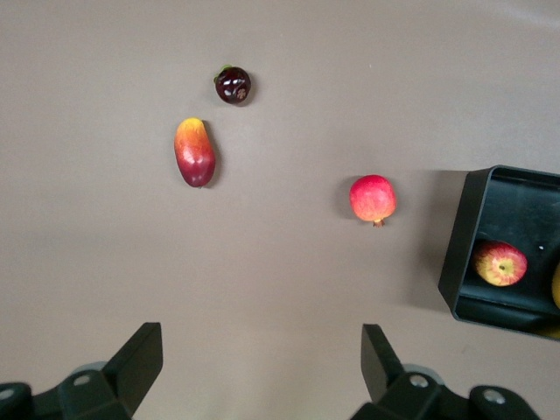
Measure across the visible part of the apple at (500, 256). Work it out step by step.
Real size ≈ 7.0 cm
Edge pixels: (491, 284), (505, 242)
Apparent size = √((505 − 491)² + (284 − 242)²) = 44 px
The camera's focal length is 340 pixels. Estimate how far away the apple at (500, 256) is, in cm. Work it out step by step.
Depth = focal length × real size / apparent size = 340 × 7.0 / 44 = 54.1 cm
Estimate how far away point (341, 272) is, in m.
0.633
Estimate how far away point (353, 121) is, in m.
0.590
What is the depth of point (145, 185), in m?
0.658
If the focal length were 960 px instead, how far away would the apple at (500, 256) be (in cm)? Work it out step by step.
Depth = focal length × real size / apparent size = 960 × 7.0 / 44 = 152.7 cm
